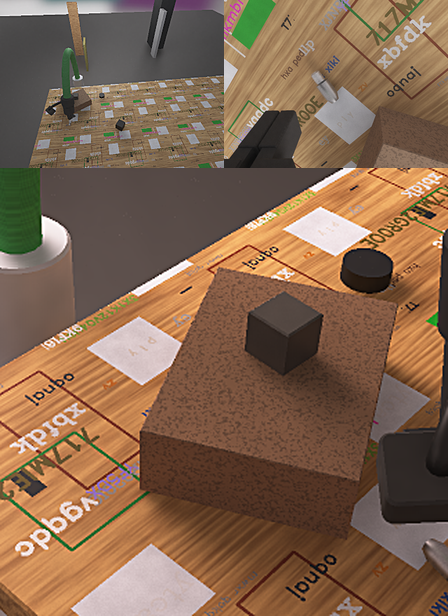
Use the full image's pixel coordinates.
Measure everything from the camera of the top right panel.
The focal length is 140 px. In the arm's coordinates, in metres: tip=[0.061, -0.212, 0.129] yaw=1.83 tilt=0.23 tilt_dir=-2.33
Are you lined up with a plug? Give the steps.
Plug: pixel (325, 87)
Where the gripper would land: (317, 86)
Error right in the image ≈ 0.015 m
Error up in the image ≈ 0.006 m
Image right, in the arm's axes = (cos(yaw), sin(yaw)) = (cos(1.83), sin(1.83)) = (-0.256, 0.967)
Image up, in the arm's axes = (-sin(yaw), cos(yaw)) = (-0.967, -0.256)
Move = error right × image right + error up × image up = 0.015 × (-0.256, 0.967) + 0.006 × (-0.967, -0.256) = (-0.010, 0.013) m
New position = tip + move = (0.061, -0.212) + (-0.010, 0.013) = (0.051, -0.199) m
Distance to move = √((-0.010)² + 0.013²) = 0.016 m
Lined up (within 0.02 m)? 0.016 < 0.02, so yes
